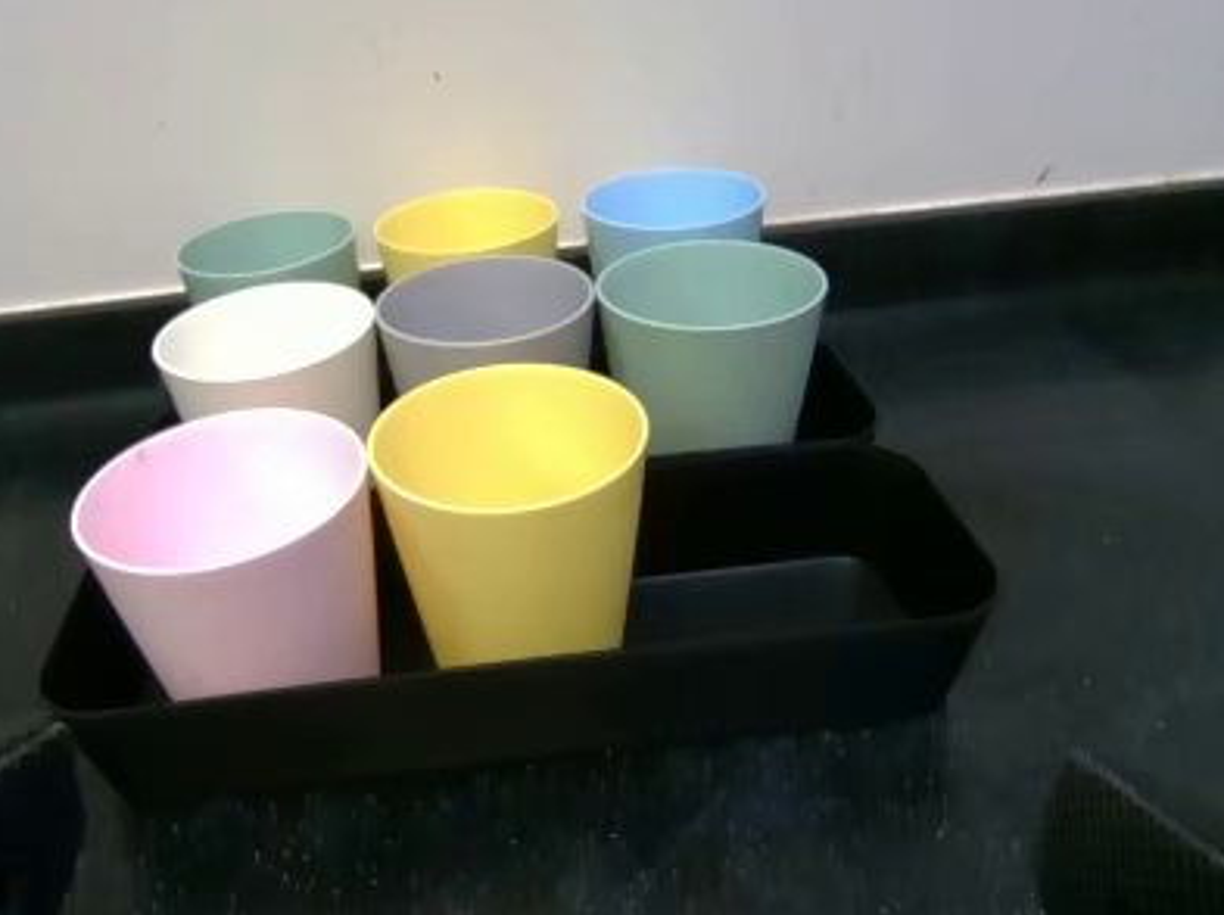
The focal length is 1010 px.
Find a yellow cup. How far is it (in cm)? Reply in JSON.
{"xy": [509, 446], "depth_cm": 29.1}
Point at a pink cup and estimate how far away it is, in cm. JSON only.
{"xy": [219, 518], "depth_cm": 28.3}
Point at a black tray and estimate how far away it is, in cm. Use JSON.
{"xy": [814, 589], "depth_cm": 32.7}
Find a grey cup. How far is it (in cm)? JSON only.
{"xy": [496, 309], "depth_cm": 36.4}
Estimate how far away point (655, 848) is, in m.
0.254
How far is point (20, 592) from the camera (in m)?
0.365
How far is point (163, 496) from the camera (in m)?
0.271
